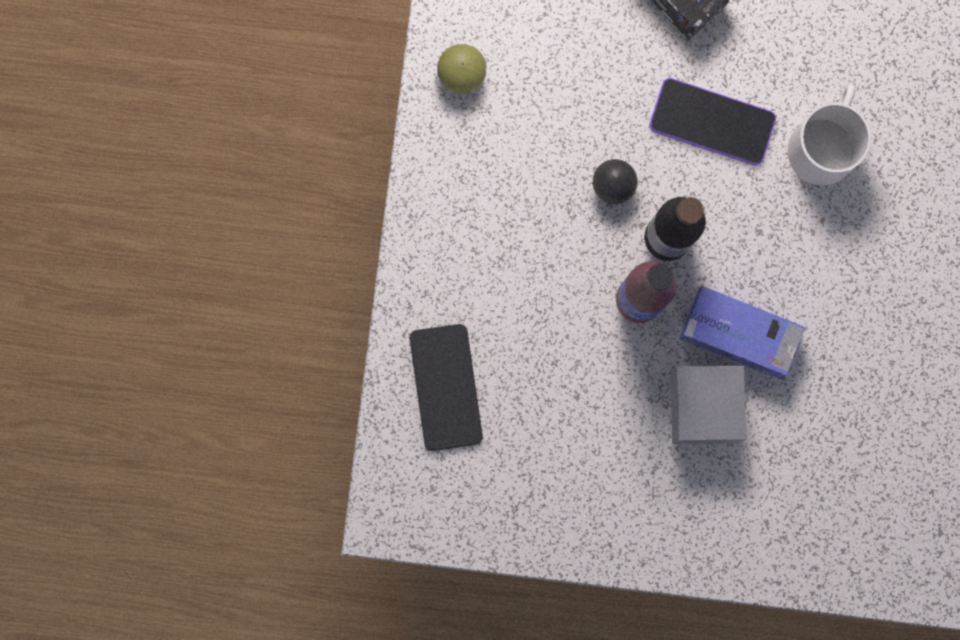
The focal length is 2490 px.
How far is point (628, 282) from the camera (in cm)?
297.2
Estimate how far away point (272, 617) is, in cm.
372.6
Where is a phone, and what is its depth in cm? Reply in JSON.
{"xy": [446, 387], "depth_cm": 308.5}
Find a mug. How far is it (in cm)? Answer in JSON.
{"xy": [829, 141], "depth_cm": 314.2}
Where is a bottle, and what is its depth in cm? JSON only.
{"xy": [675, 228], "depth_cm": 295.1}
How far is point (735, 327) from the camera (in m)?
3.065
